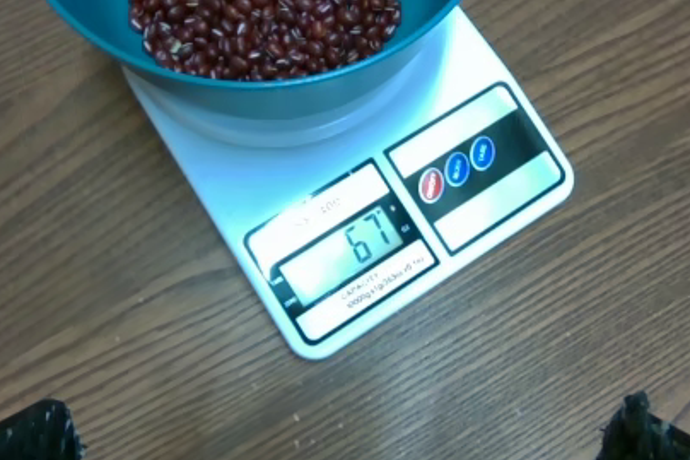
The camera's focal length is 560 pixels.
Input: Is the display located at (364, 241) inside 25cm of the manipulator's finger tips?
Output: Yep
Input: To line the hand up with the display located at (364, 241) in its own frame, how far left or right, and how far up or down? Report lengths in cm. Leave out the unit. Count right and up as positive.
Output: [0.7, -3.6]
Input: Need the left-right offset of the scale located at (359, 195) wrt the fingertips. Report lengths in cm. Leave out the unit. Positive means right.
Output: 0.5
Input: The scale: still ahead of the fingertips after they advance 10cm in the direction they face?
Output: Yep
